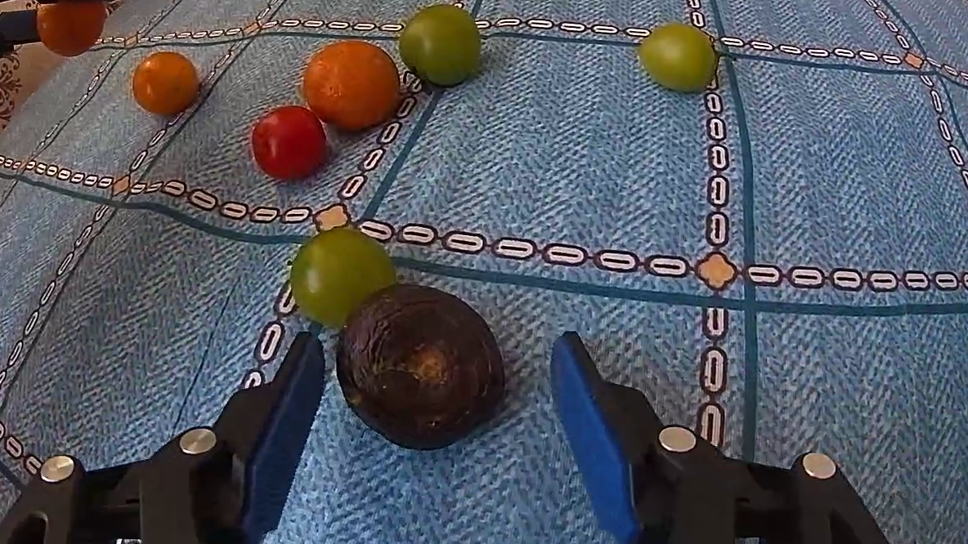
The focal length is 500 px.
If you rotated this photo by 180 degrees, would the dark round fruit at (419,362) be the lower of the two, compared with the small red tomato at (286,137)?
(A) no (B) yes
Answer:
A
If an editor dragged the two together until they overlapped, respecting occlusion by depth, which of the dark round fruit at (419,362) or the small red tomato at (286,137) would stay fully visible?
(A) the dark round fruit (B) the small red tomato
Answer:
A
